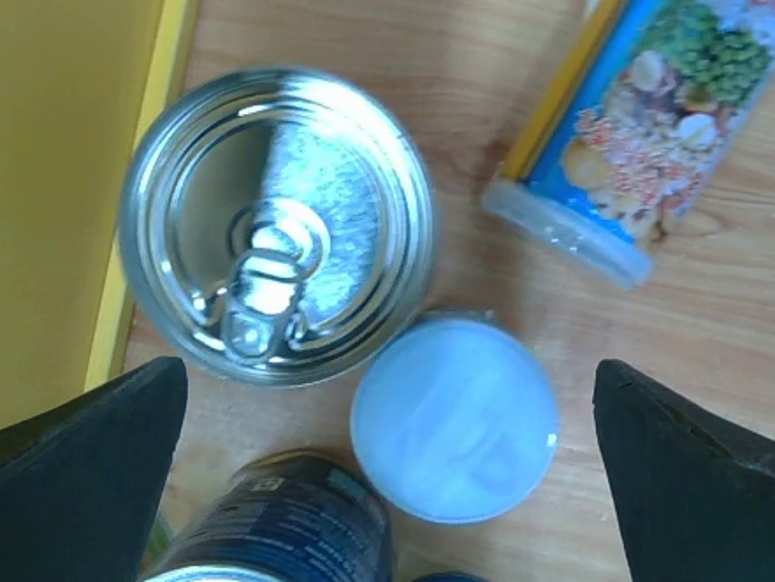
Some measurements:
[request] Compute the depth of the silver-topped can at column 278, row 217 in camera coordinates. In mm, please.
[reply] 183 mm
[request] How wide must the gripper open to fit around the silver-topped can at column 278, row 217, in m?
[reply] 0.084 m
